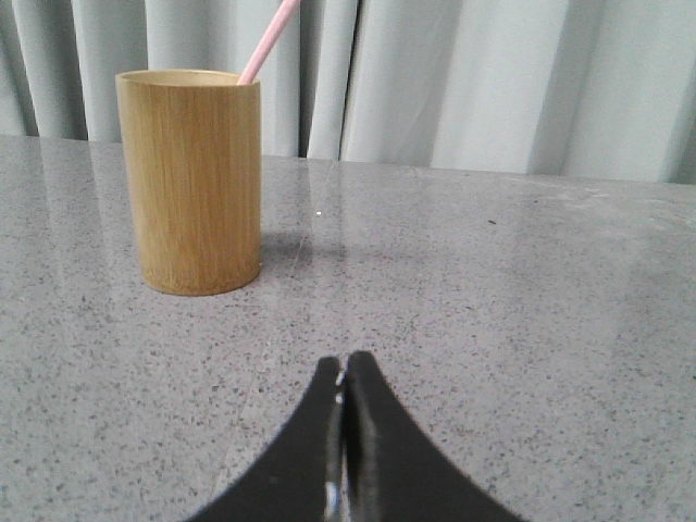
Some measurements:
Operator: How long do you think the bamboo holder at [189, 122] is? (Unit: cm) Answer in JSON.
Robot: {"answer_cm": 14.9}
Operator: In the actual world, the pale pink chopstick at [274, 24] is how far from the bamboo holder at [189, 122]? (Unit: cm) Answer in JSON.
Robot: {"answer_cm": 7.2}
Operator: width of the bamboo holder at [189, 122]? (Unit: cm) Answer in JSON.
Robot: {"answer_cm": 7.7}
